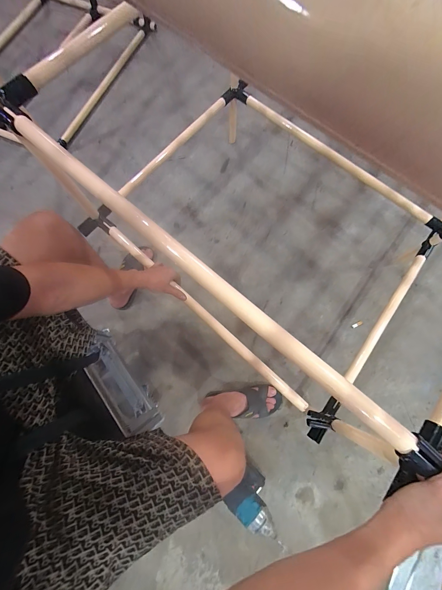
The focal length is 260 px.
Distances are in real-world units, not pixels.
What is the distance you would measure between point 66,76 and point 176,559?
61.73 inches

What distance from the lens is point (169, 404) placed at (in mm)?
839

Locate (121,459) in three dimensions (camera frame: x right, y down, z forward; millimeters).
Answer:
(-142, 235, 365)

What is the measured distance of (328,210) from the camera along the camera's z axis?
39.66 inches

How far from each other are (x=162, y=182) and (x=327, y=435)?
1067 mm

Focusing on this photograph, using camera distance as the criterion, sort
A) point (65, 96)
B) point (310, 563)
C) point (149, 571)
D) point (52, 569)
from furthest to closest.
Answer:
point (65, 96) > point (149, 571) > point (52, 569) > point (310, 563)

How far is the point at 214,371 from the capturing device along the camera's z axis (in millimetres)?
865

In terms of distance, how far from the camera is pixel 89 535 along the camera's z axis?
0.318 m

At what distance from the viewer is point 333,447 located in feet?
2.575

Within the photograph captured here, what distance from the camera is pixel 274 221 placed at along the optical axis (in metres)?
1.016

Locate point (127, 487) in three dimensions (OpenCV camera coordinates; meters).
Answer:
(-0.124, 0.255, 0.338)

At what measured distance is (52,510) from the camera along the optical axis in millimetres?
335

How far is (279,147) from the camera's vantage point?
1.087 meters

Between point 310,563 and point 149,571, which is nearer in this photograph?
point 310,563

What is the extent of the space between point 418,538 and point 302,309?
2.214ft

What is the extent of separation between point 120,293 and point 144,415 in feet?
1.235

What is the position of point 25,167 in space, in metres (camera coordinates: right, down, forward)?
(-0.756, -0.494, 0.989)

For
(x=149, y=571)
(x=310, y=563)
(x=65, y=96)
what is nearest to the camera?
(x=310, y=563)

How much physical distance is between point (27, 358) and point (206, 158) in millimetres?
934

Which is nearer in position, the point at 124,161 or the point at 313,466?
the point at 313,466

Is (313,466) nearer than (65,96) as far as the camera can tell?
Yes

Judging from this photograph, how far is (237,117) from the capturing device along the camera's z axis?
3.550 ft

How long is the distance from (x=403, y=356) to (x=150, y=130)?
127.5cm
